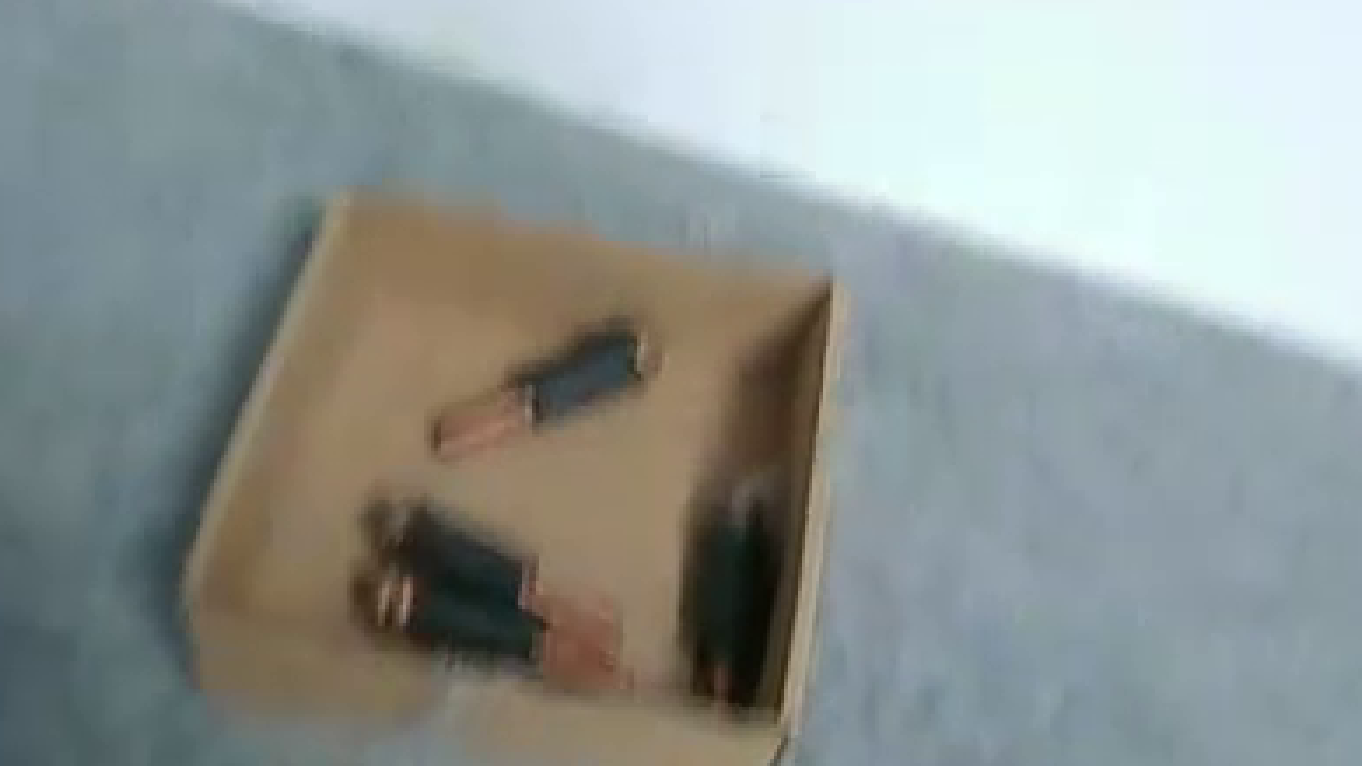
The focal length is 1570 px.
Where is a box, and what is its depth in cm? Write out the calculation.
Position in the image: (481, 687)
Edge pixels: (232, 428), (825, 553)
Size in pixels = √((825 - 232)² + (553 - 428)²) = 606 px
Physical size ≈ 15.7 cm
Distance from the camera = focal length · physical size / size in pixels = 1570 · 15.7 / 606 = 40.7 cm
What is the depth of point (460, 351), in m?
0.482
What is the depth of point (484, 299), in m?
0.478
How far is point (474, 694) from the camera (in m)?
0.379
